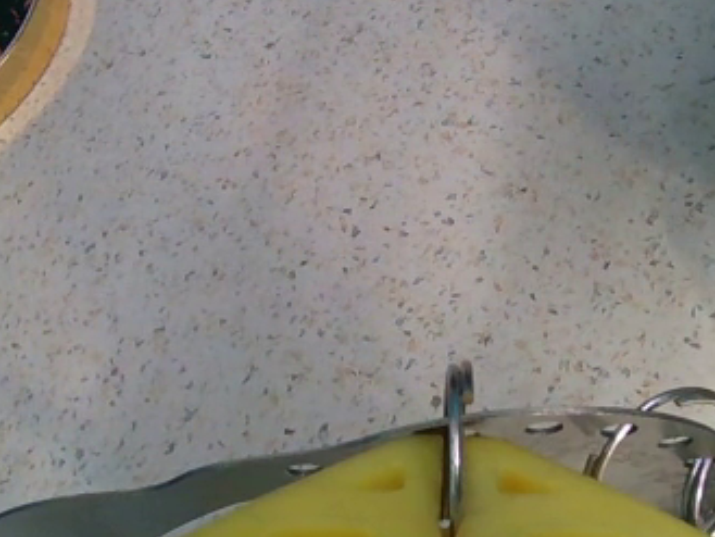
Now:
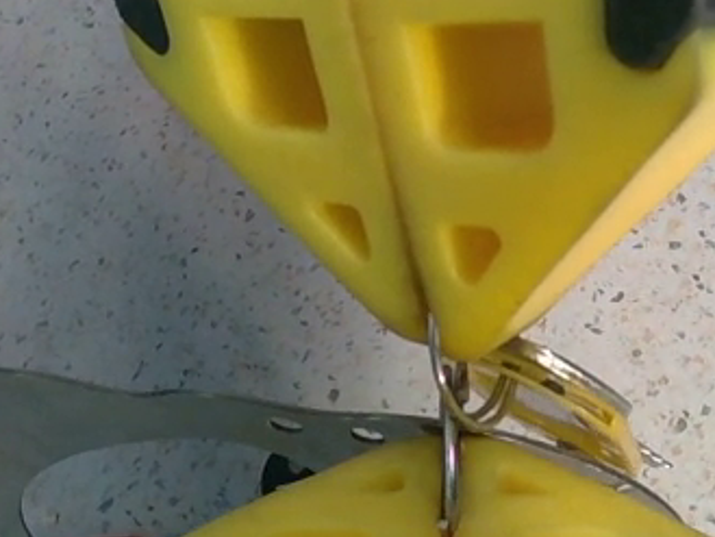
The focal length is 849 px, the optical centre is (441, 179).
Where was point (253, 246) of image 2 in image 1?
[359, 260]
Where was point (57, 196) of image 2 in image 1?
[175, 212]
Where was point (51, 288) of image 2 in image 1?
[168, 296]
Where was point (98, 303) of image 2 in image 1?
[212, 311]
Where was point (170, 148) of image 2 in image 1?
[281, 169]
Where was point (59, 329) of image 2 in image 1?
[175, 334]
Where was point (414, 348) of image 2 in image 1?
[514, 360]
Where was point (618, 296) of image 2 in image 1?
out of view
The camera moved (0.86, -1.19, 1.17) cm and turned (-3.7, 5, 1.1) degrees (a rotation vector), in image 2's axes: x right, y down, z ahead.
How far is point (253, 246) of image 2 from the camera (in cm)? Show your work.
In image 1: (359, 260)
Lens distortion: small
Corrected for the turn = (359, 260) rotated by (3.7, -5, -1.1) degrees = (285, 208)
Parallax in y = 208 − 246 = -38 px
Pixels from centre = 208 − 179 = 29 px
Depth = (focal length × move down − pixels from centre × move ahead) ÷ parallax = (849 × (-1.19) − 29 × 1.17) ÷ (-38) = (-1010.31 − 33.93) ÷ (-38) = -1044.24 ÷ (-38) = 27.5 cm
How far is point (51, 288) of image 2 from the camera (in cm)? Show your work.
In image 1: (168, 296)
Lens distortion: small
Corrected for the turn = (168, 296) rotated by (3.7, -5, -1.1) degrees = (88, 249)
Parallax in y = 249 − 288 = -39 px
Pixels from centre = 249 − 179 = 70 px
Depth = (focal length × move down − pixels from centre × move ahead) ÷ parallax = (849 × (-1.19) − 70 × 1.17) ÷ (-39) = (-1010.31 − 81.9) ÷ (-39) = -1092.21 ÷ (-39) = 28.0 cm
